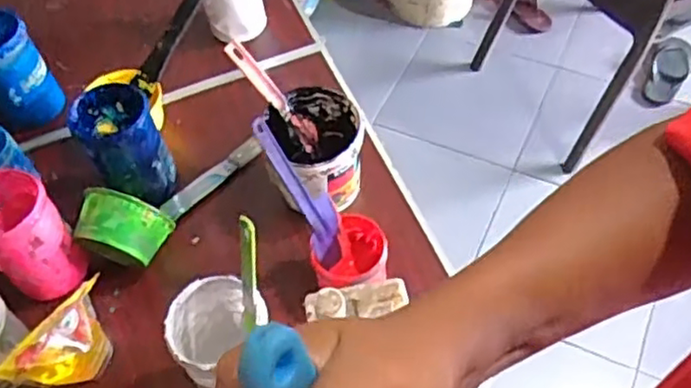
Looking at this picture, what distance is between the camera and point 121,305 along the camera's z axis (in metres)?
0.838

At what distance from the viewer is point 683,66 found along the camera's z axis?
6.086ft

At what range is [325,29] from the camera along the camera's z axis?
192.8 centimetres

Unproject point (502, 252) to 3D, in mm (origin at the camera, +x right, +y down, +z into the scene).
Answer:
(75, 28, 323)

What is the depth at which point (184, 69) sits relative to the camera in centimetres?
116.8

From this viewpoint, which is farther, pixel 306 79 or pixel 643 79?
pixel 643 79

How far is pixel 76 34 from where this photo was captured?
4.114ft

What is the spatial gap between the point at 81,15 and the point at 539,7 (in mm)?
1332

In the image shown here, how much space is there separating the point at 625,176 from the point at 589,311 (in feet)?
0.265

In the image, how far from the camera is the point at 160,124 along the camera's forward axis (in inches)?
38.15

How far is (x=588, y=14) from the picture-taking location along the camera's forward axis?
1990 mm

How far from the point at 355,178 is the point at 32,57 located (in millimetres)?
488

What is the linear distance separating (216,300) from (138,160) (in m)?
0.263

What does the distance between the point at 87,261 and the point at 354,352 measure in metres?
0.692

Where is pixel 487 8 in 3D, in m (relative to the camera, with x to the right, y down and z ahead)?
(0.434, -0.569, 2.077)

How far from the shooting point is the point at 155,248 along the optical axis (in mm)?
830

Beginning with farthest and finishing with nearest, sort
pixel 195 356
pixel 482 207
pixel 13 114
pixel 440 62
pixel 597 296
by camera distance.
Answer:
pixel 440 62 > pixel 482 207 > pixel 13 114 > pixel 195 356 > pixel 597 296

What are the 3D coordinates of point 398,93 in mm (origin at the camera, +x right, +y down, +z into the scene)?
(148, -278, 1882)

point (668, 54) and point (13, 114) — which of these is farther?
point (668, 54)

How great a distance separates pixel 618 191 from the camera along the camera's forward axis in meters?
0.354

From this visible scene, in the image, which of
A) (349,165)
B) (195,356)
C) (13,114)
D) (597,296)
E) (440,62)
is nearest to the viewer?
(597,296)

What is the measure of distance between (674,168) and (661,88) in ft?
5.527

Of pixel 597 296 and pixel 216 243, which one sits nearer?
pixel 597 296
